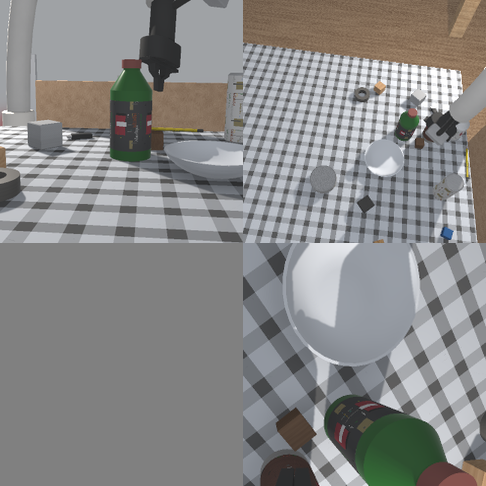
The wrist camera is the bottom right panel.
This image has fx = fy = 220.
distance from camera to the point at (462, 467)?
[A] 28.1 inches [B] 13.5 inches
B
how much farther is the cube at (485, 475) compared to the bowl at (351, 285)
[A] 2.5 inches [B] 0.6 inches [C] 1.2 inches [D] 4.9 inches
A
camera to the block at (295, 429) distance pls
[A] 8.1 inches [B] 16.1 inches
A
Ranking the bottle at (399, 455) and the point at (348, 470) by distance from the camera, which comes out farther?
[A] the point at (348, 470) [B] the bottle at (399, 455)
A
